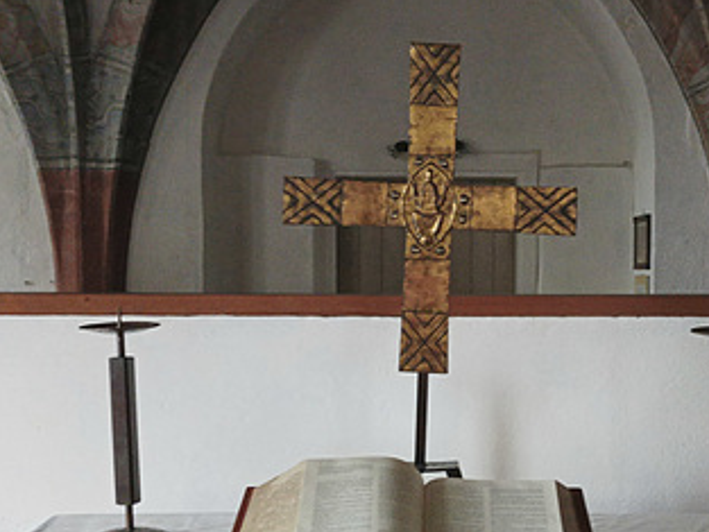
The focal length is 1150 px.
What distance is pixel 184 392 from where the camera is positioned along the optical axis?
3696mm

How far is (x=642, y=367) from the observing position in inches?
139

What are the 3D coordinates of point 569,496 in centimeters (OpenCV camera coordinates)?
(46, 49, 242)

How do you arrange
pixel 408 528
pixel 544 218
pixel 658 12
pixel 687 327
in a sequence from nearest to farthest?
pixel 408 528, pixel 544 218, pixel 687 327, pixel 658 12

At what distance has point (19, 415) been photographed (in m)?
3.76

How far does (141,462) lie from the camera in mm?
3720

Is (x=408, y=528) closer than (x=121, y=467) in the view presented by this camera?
Yes

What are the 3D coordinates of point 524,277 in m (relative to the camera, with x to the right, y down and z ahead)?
(1.27, 0.08, 8.57)

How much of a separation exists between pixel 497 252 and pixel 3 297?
544 cm

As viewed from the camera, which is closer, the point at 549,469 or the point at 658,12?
the point at 549,469

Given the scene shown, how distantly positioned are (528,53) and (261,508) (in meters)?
6.53

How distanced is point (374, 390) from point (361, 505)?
138 centimetres

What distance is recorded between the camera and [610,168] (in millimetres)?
8375

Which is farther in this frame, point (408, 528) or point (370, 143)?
point (370, 143)

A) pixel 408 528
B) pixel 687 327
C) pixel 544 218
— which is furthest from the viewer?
pixel 687 327

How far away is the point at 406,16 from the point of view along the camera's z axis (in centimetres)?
839

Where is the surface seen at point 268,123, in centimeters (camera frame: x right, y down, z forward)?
(-61, -102, 851)

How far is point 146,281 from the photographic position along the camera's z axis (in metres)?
8.10

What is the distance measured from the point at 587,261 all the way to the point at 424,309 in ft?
19.2

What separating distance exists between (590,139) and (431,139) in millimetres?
6013

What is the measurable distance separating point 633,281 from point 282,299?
16.8ft

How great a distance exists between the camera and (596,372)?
3.55 m

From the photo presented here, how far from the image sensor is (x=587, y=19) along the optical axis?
8.03m
